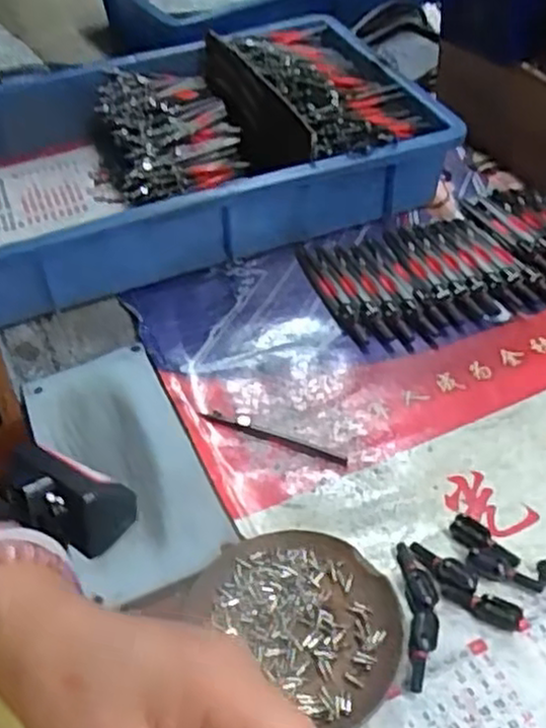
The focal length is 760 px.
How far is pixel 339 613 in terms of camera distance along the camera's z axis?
16.14 inches

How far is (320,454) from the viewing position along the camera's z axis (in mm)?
496

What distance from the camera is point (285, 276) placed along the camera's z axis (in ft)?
2.078

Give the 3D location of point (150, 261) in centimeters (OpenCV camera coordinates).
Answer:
(-10.1, -8.5, 62.2)

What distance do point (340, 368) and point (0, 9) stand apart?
98.1 cm

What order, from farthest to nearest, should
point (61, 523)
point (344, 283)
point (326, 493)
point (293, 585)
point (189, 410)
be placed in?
point (344, 283) → point (189, 410) → point (326, 493) → point (293, 585) → point (61, 523)

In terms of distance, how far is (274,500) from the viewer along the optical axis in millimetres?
476

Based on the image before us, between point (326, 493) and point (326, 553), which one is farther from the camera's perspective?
point (326, 493)

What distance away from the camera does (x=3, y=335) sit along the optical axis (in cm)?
60.3

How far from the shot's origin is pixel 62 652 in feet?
0.831

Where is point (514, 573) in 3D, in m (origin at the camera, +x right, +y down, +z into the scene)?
(0.136, 0.118, 0.426)

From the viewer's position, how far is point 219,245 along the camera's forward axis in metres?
0.627

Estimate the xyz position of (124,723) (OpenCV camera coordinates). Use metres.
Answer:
(-0.048, 0.117, 0.245)

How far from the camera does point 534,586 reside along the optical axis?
0.421 metres

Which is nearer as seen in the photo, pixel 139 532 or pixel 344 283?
pixel 139 532

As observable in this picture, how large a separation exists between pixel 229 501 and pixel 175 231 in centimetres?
24.0

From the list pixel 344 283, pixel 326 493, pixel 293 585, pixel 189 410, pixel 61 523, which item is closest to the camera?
pixel 61 523

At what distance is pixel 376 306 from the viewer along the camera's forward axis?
0.582m

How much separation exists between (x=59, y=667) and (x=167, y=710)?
3.9 centimetres

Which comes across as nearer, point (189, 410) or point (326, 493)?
point (326, 493)

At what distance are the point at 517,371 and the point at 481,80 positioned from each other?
0.303 metres

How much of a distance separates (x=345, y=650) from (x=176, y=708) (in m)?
0.170

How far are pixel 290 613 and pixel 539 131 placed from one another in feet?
1.570
